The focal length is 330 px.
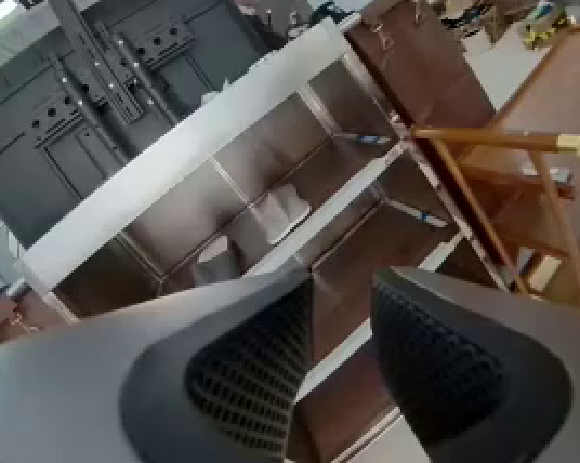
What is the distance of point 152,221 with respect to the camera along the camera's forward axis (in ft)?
3.27

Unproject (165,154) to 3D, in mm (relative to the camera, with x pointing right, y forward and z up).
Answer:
(-204, 516, 115)

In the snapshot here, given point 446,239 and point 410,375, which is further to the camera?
point 446,239

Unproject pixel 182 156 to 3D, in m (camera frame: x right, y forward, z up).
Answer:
(-0.177, 0.524, 0.114)

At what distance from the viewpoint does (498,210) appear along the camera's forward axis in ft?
2.38

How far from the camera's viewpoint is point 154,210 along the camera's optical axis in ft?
3.24

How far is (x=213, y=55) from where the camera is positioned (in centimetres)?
109.9

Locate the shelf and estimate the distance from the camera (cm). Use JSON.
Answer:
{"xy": [308, 191], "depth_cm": 80.0}

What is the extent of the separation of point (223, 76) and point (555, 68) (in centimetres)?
111.0

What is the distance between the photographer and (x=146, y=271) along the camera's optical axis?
101.4cm

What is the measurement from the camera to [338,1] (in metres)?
2.62

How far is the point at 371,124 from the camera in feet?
2.34

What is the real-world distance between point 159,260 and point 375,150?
0.73 metres

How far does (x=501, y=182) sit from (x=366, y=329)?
0.45 m

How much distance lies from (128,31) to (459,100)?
3.709 feet

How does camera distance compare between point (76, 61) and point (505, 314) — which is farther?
point (76, 61)

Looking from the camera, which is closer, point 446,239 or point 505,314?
point 505,314

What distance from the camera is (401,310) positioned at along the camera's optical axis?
0.10 m
